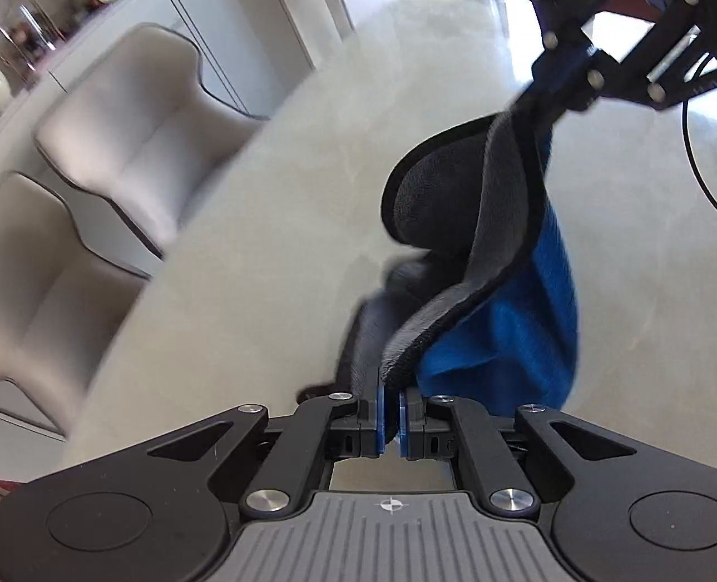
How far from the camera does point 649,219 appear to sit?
0.922ft

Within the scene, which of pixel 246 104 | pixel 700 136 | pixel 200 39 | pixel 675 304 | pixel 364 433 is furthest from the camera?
pixel 246 104

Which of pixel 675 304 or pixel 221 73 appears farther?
pixel 221 73

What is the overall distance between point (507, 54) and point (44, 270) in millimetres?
989

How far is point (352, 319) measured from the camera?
1.064ft

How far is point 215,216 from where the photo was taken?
0.450 metres

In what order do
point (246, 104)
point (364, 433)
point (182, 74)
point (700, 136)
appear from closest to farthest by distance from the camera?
1. point (364, 433)
2. point (700, 136)
3. point (182, 74)
4. point (246, 104)

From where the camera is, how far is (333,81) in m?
0.517

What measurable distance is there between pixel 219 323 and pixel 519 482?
0.347 m

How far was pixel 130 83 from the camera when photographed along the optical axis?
0.810m

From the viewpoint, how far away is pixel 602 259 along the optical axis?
0.924ft

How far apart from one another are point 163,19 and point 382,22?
80.3 cm

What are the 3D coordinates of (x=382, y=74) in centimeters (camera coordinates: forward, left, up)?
(49.3, -2.7, 28.2)

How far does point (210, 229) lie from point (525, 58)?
42.9 cm

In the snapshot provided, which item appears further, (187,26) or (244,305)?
(187,26)

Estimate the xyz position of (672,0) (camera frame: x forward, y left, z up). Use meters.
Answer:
(0.109, -0.136, 0.129)

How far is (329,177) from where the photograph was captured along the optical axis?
16.48 inches

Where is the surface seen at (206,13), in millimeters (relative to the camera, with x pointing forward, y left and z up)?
(1037, 503, 859)

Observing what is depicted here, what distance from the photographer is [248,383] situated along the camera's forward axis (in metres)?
0.331

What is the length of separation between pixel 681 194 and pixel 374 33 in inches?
19.77

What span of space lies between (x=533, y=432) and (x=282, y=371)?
269mm

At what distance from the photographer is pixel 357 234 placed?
36.9cm

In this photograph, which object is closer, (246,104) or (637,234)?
(637,234)
